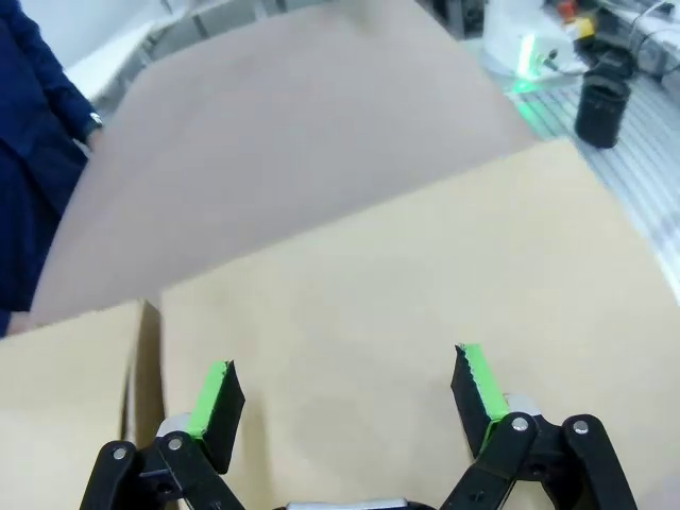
- Say the depth of pixel (547, 260).
1: 0.094 metres
2: 0.265 metres
3: 0.157 metres
- 3
- Which is further off, pixel (95, 254) or pixel (389, 79)?
1: pixel (95, 254)
2: pixel (389, 79)
- 2
- I'm wondering how far pixel (547, 260) is from pixel (390, 167).
1: 0.023 metres
2: 0.218 metres
3: 0.103 metres
4: 0.049 metres
- 2
- Could you estimate how much farther pixel (390, 167) is from the camera than pixel (611, 349)?
1: 0.222 metres
2: 0.334 metres
- 1
- In this image, which is closer: pixel (372, 453) or pixel (358, 360)?
1: pixel (358, 360)
2: pixel (372, 453)
- 2
- How far is pixel (372, 453) away from pixel (611, 349)?
1: 0.059 metres
2: 0.107 metres
3: 0.033 metres
- 2
- I want to know how far pixel (358, 360) is from pixel (389, 79).
1: 0.227 metres
2: 0.403 metres
- 2
